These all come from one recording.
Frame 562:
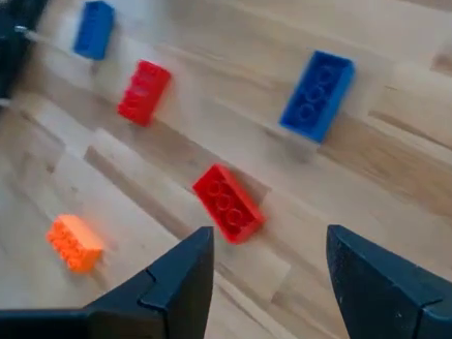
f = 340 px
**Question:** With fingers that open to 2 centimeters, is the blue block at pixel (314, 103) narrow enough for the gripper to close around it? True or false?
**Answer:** false

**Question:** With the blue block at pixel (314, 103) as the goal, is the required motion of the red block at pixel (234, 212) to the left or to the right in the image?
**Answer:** right

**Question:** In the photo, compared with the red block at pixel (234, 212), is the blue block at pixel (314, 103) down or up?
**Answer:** up

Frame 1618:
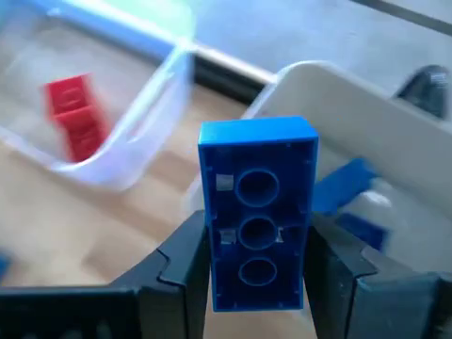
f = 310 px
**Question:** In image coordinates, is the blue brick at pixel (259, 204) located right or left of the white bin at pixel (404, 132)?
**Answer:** left

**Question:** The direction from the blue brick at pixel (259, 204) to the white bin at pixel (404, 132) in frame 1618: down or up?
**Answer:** up

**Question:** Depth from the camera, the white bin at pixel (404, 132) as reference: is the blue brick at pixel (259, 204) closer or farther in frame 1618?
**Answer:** closer

